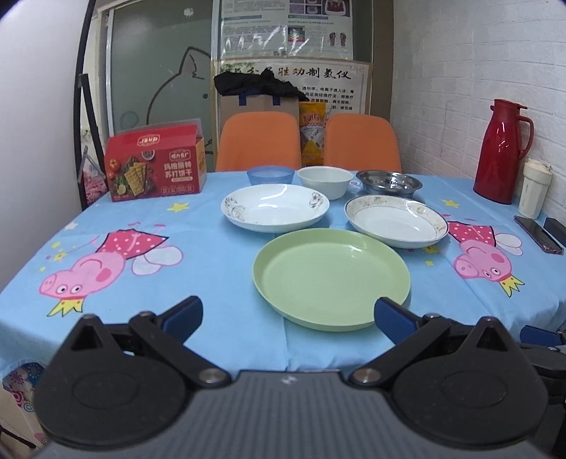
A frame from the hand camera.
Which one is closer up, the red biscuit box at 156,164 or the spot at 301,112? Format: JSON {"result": "red biscuit box at 156,164"}
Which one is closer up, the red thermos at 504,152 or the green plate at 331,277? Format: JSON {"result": "green plate"}
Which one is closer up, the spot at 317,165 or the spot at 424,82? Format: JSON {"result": "spot at 424,82"}
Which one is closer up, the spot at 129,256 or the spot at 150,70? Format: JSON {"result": "spot at 129,256"}
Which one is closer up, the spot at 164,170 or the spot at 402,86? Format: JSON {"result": "spot at 164,170"}
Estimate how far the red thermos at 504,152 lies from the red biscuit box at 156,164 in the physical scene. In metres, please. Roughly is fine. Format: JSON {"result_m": 0.87}
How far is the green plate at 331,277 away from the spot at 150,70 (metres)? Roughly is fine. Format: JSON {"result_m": 1.75}
